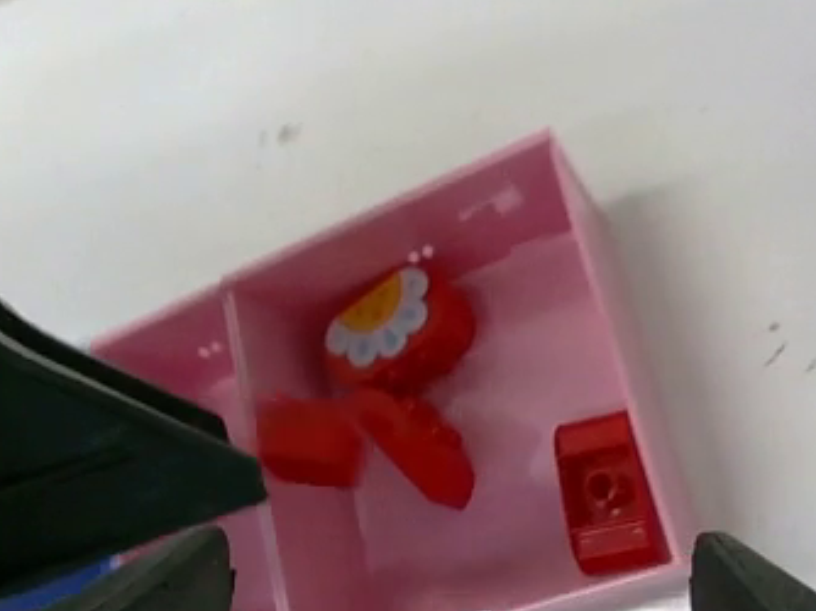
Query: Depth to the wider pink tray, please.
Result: It's roughly 421 mm from the lens.
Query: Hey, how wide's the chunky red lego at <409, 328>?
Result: I'd put it at 64 mm.
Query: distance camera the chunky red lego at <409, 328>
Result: Roughly 401 mm from the viewpoint.
